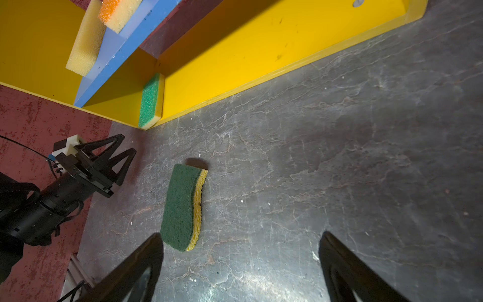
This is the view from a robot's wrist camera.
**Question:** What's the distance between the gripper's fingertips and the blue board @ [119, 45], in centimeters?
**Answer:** Roughly 23.8 cm.

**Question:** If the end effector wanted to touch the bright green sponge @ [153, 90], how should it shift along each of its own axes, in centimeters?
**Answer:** You'd move 20.1 cm to the left, 2.3 cm up and 34.6 cm forward.

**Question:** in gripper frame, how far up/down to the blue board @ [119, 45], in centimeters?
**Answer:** The gripper's vertical error to the blue board @ [119, 45], expressed in its own frame, is 9.9 cm up.

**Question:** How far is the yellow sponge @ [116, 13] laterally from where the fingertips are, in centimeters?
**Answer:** Probably 13.9 cm to the left.

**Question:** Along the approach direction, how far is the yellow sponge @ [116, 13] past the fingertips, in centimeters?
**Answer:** 17.0 cm forward.

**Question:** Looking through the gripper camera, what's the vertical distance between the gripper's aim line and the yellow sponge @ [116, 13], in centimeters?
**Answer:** 13.0 cm up in the tool frame.

